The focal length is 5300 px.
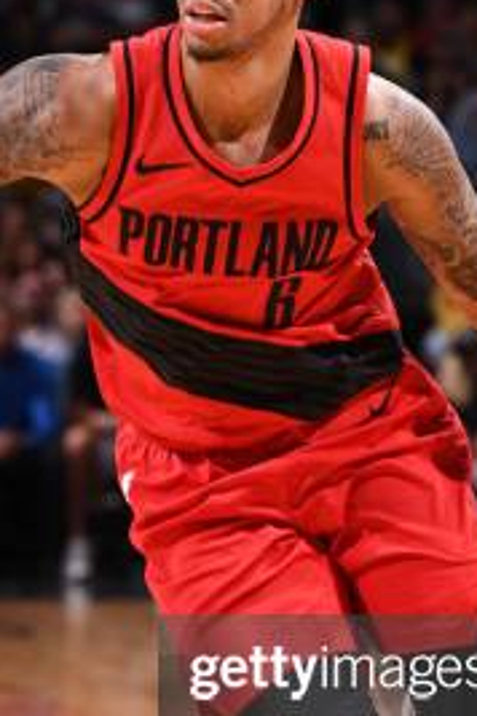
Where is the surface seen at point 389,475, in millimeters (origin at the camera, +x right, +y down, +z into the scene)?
(244, 190, 8536)

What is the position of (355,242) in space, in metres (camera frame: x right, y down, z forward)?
(0.19, -0.19, 8.54)

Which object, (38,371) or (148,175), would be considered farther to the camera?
(38,371)

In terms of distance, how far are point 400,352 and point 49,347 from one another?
16.9 metres

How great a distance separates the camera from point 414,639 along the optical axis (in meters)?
8.37

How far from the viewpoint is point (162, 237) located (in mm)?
8356

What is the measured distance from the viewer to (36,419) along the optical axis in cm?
2501

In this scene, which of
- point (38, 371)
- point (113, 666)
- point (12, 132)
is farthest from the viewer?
point (38, 371)

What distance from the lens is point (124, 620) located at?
870 inches

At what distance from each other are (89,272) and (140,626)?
1321 centimetres

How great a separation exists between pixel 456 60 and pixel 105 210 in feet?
69.7

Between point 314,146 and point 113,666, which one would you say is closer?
point 314,146

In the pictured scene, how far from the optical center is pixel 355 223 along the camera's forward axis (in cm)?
848

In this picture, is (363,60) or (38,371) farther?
(38,371)

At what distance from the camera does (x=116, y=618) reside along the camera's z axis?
22.3 m

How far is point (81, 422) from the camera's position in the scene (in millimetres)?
24646

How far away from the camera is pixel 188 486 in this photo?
8.48m

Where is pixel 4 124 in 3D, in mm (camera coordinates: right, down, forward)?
(-362, -360, 8180)

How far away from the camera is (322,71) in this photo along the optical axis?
8505 millimetres

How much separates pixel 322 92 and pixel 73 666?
1087 centimetres

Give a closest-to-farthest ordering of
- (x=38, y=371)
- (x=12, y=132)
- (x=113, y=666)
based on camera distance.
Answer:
1. (x=12, y=132)
2. (x=113, y=666)
3. (x=38, y=371)

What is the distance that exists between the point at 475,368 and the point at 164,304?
15716mm

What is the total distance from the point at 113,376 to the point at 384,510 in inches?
21.7
